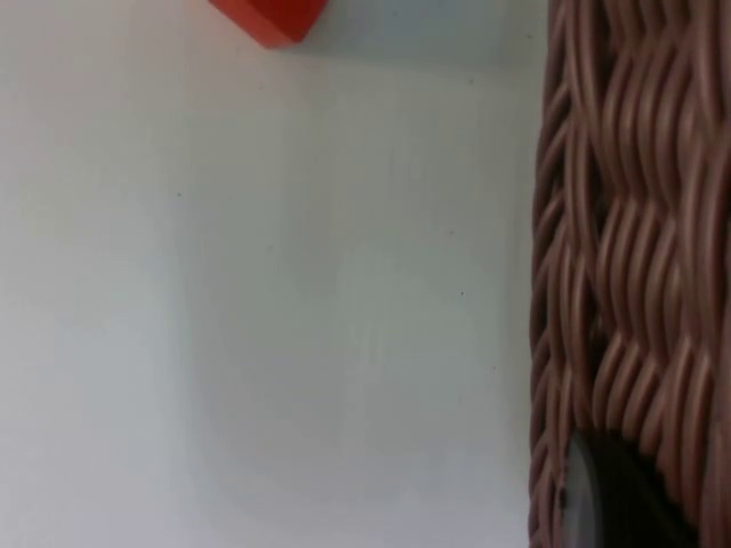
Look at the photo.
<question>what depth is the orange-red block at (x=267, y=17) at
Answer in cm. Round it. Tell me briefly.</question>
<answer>From the lens, the orange-red block at (x=267, y=17) is about 17 centimetres away.</answer>
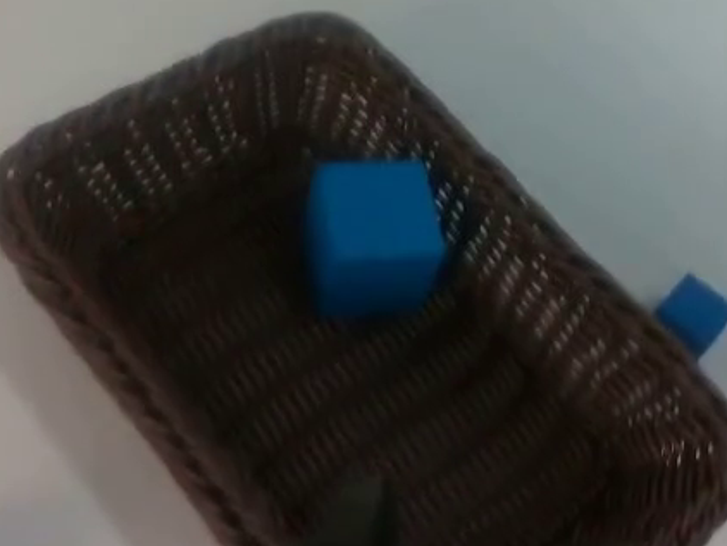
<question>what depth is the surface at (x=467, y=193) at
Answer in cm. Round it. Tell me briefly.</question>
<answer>From the lens, the surface at (x=467, y=193) is about 47 centimetres away.</answer>
